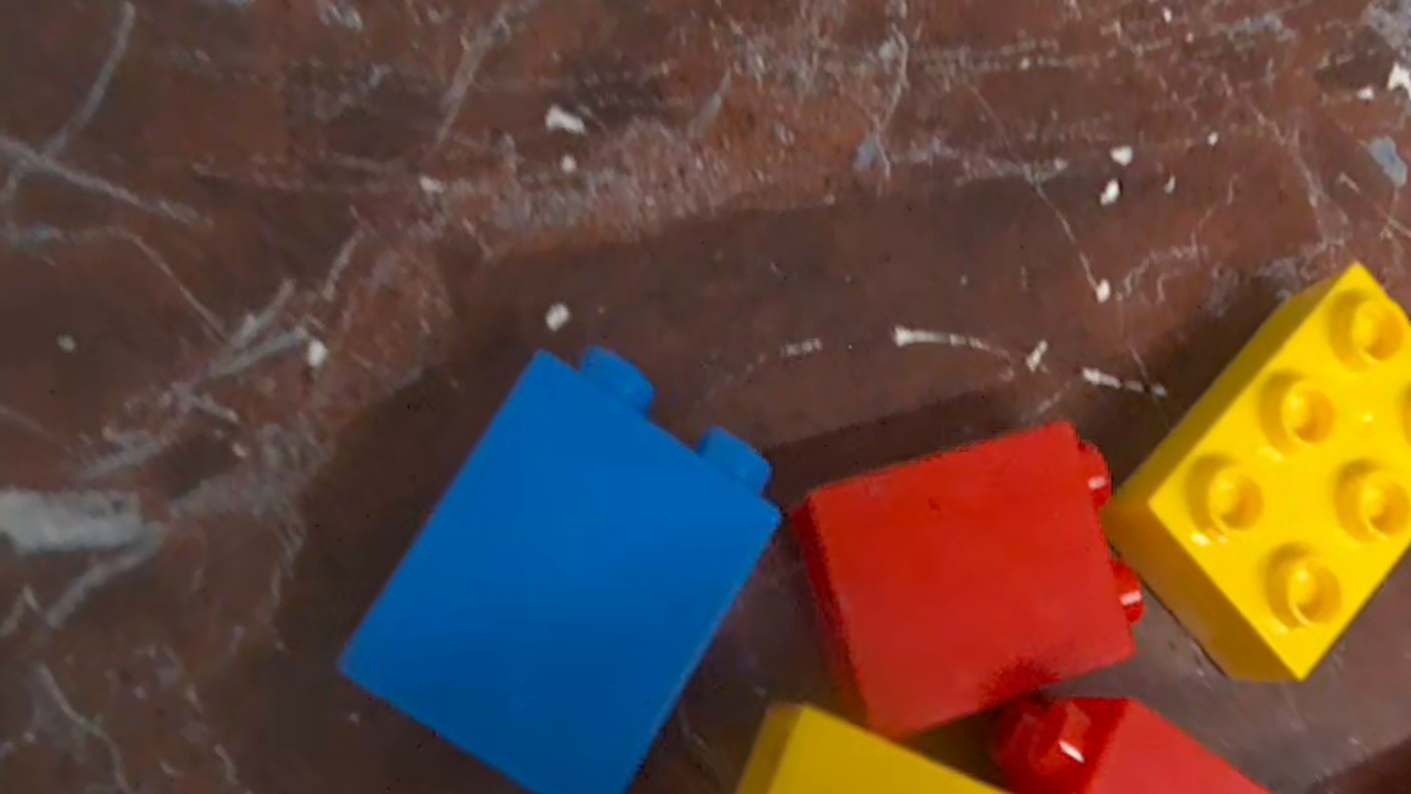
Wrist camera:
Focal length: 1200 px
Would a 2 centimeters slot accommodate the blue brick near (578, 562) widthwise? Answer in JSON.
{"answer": false}

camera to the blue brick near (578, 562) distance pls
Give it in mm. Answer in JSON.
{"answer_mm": 131}

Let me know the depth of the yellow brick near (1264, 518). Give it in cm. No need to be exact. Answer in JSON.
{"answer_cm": 16}

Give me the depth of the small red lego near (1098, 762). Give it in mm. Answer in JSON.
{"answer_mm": 145}

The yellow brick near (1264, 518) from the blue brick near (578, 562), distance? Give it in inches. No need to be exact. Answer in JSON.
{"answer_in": 4}

